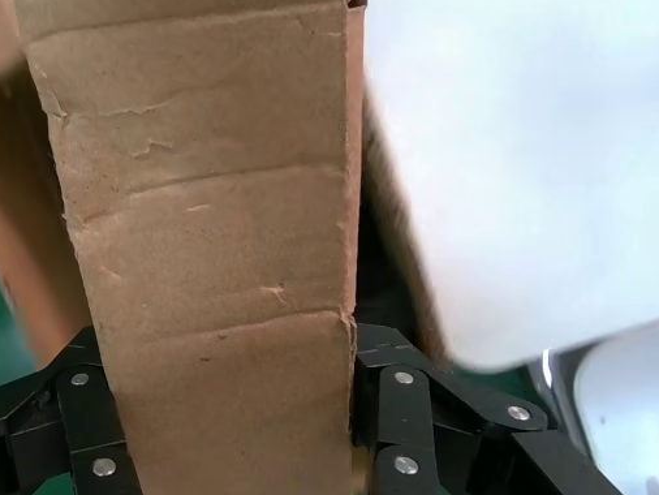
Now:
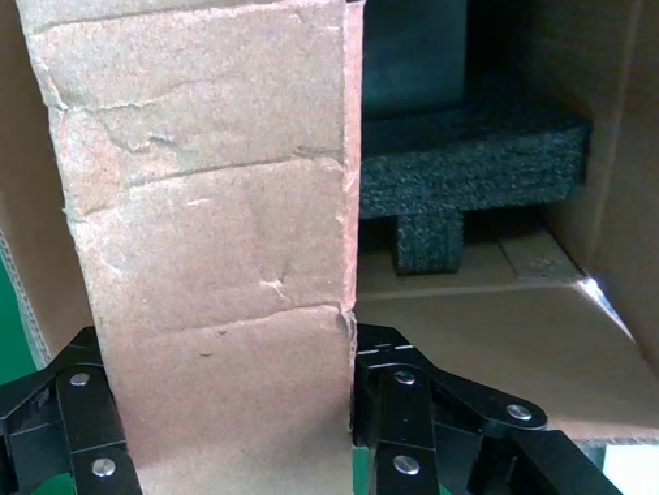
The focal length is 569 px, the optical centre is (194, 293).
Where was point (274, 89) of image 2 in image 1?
moved
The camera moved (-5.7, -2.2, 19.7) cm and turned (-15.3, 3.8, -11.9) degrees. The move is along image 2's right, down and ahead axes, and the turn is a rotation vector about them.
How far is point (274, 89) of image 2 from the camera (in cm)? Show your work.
Same point in image 1: it moved, so can't triangulate
Estimated depth ≈ 10.4 cm
